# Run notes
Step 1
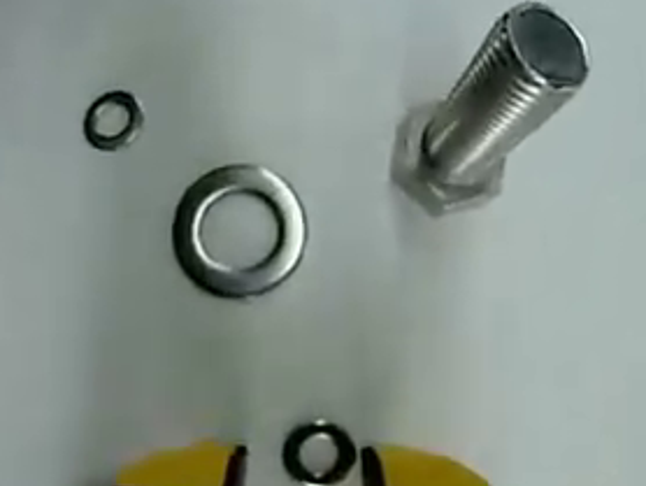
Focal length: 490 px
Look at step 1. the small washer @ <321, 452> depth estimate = 123 mm
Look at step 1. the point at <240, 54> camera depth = 140 mm
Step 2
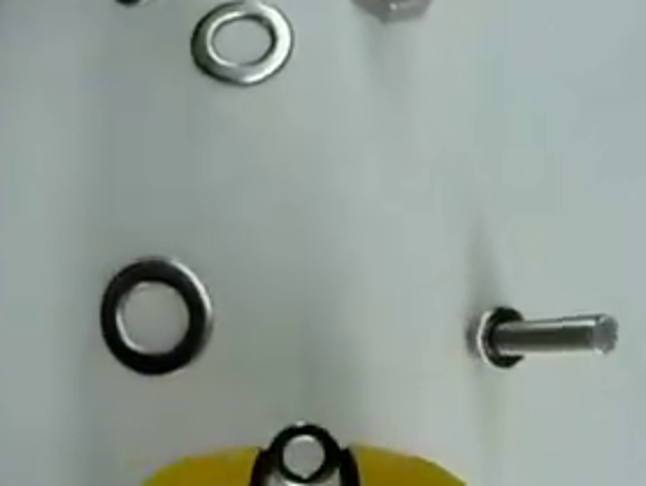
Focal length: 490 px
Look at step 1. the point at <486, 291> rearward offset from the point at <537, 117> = 47 mm
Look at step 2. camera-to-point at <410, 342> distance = 150 mm
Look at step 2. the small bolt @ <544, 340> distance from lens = 117 mm
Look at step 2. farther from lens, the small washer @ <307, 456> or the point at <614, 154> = the point at <614, 154>
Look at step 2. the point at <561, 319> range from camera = 114 mm
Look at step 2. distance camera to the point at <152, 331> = 142 mm
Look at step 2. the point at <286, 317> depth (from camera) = 148 mm
